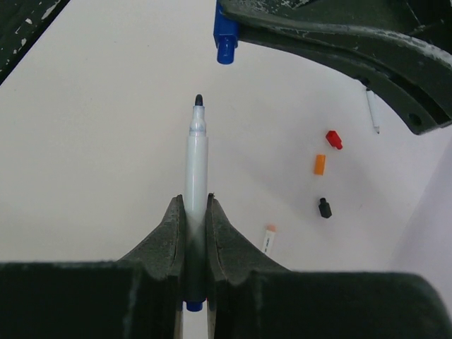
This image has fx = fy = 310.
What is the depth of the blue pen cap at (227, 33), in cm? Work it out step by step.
Physical span ≈ 1.2 cm
Edges: (213, 33), (238, 33)
Span in pixels = 238 − 213 = 25 px
Distance from the camera = focal length × physical span / span in pixels = 310 × 1.2 / 25 = 14.9 cm
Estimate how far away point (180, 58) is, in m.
0.325
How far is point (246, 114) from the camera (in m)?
0.381
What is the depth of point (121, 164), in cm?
31.2
